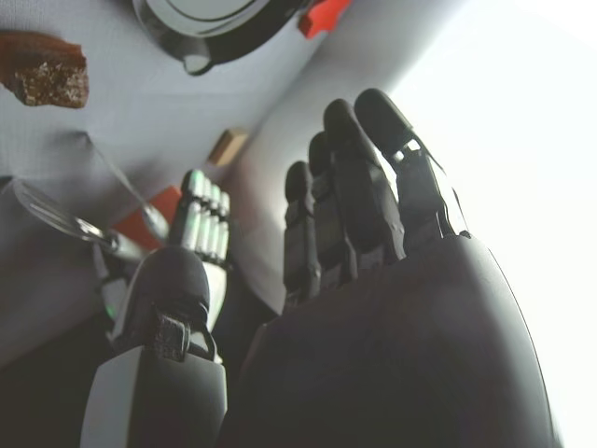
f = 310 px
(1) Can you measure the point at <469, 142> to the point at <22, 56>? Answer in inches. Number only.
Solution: 17.2
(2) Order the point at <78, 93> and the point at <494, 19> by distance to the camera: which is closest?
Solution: point at <78, 93>
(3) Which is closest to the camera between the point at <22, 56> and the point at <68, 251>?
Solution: point at <22, 56>
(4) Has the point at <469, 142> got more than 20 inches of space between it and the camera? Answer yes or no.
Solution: No.
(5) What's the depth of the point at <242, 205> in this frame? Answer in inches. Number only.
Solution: 22.7
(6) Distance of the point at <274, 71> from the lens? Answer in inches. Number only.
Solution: 14.6
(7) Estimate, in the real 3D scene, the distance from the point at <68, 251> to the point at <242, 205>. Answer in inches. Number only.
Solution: 10.7
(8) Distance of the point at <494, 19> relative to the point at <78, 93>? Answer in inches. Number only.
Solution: 16.2
